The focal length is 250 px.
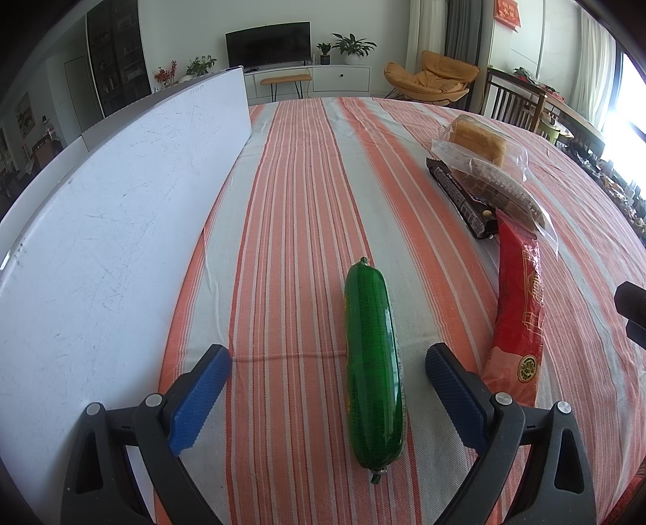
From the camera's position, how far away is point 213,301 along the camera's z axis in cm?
13.5

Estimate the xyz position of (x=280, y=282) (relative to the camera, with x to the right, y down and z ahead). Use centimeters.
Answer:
(-2.6, 0.4, 14.3)

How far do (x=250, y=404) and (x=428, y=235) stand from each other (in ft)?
0.508

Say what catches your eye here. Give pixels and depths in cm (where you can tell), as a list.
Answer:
- white board [101,242]
- green sausage [374,364]: 9.1 cm
- long red pack [519,319]: 10.0 cm
- bagged yellow cake [481,141]: 20.5 cm
- dark bar [458,194]: 17.9 cm

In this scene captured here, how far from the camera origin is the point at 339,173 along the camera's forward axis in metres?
0.214

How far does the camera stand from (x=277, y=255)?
155mm

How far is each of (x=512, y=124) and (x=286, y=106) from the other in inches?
83.28

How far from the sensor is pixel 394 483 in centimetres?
7.7

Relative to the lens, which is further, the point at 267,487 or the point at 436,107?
the point at 436,107

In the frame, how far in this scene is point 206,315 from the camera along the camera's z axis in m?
0.129

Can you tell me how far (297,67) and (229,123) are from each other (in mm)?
2522

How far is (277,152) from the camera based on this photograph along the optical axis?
0.248m

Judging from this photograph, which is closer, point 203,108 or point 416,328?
point 416,328

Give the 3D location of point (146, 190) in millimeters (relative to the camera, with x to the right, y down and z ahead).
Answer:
(-94, -45, 99)

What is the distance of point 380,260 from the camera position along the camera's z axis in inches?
5.96

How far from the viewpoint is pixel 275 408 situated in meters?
0.101

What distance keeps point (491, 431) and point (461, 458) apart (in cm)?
4.8

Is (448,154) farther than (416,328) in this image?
Yes
